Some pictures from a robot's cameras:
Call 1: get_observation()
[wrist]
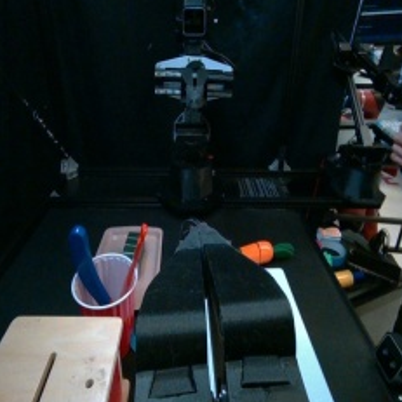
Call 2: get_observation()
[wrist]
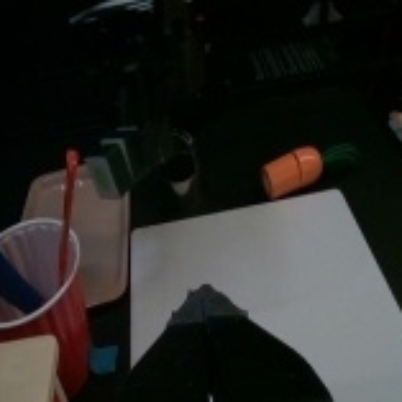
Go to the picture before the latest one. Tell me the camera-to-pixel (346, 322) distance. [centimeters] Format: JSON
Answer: {"value_cm": 46.1}
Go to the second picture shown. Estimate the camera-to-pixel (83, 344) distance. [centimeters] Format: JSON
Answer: {"value_cm": 32.0}
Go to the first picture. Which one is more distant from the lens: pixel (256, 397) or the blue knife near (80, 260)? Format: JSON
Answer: {"value": "blue knife near (80, 260)"}
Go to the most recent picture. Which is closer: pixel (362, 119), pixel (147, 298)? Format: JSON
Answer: {"value": "pixel (147, 298)"}
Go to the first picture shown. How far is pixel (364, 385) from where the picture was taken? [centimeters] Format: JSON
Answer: {"value_cm": 38.4}
